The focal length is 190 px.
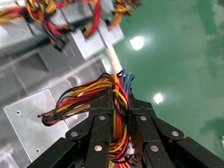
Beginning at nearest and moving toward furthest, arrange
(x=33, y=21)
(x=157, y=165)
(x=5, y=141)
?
1. (x=157, y=165)
2. (x=33, y=21)
3. (x=5, y=141)

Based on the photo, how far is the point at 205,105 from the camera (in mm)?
3038

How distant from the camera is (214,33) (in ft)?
11.740

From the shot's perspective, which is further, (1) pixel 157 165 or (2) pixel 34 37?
(2) pixel 34 37

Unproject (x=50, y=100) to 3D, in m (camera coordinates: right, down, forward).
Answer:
(-0.140, 0.038, 0.427)

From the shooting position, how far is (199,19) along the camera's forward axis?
3254 mm

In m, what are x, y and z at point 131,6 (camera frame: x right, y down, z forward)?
(0.043, -0.176, 0.442)

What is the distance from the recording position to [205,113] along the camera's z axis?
300.9 cm

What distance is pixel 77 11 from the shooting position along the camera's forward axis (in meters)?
0.414

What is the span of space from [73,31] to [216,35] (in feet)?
12.732

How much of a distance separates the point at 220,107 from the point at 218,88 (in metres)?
0.333

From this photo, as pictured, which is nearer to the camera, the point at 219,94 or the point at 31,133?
the point at 31,133

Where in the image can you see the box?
(34,120)

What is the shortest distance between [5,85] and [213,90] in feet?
11.370

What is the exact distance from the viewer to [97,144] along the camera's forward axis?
0.089 m

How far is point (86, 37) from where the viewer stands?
42.2 cm

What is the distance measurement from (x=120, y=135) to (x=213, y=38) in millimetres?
3956

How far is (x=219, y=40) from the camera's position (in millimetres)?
3693
